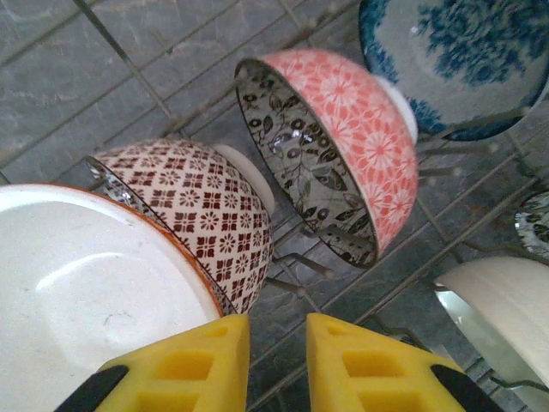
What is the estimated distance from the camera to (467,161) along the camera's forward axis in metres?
0.291

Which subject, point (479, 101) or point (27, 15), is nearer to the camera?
point (479, 101)

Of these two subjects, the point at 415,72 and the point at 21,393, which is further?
the point at 415,72

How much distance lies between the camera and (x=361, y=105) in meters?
0.123

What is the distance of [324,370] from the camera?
2.54 inches

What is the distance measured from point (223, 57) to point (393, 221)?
19.9 cm

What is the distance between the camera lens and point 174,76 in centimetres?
26.0

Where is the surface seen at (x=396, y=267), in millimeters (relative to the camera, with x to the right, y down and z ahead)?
(101, 55, 286)

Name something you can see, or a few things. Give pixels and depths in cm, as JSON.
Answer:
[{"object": "blue bowl", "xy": [455, 51], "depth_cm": 22.2}, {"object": "cream bowl", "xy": [506, 309], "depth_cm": 17.1}, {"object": "brown-checked bowl", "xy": [206, 215], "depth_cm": 14.2}, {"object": "pink bowl", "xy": [352, 146], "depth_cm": 11.7}, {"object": "orange bowl", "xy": [94, 283], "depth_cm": 13.6}]

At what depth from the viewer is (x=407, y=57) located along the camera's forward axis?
236 mm

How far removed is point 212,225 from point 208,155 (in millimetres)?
41

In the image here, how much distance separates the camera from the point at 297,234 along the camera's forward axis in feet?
0.903

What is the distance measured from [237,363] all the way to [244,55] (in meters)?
0.250

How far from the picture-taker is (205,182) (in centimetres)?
15.0

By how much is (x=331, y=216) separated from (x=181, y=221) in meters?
0.107

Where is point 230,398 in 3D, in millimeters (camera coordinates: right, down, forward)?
(-9, 36, 61)

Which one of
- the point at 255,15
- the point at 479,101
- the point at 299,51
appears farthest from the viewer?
the point at 255,15

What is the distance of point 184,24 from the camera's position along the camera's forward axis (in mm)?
260
